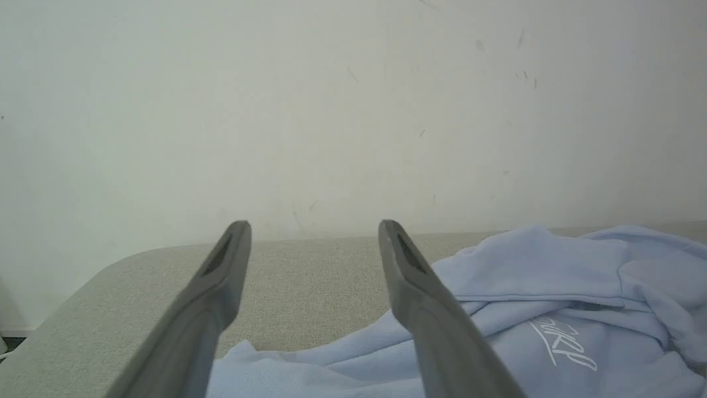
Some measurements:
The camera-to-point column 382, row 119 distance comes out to 22.0 inches.
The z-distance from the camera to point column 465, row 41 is 20.1 inches.
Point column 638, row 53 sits 20.7 inches from the camera.
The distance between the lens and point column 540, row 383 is 9.0 inches.
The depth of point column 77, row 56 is 19.4 inches.
